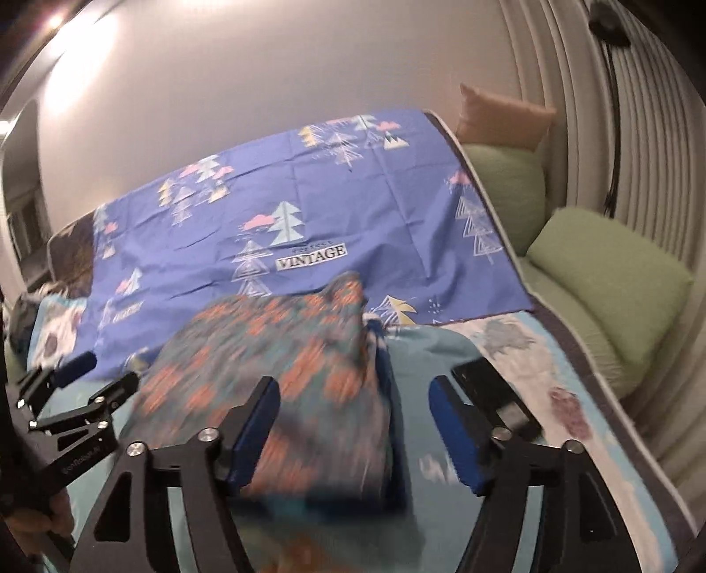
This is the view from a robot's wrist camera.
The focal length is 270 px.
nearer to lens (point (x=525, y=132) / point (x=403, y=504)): point (x=403, y=504)
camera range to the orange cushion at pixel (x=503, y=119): 26.1 inches
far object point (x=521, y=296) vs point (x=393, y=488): point (x=521, y=296)
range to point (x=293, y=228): 26.3 inches
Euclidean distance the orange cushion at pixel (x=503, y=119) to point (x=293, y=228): 31.8 inches
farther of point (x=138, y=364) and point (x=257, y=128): point (x=257, y=128)
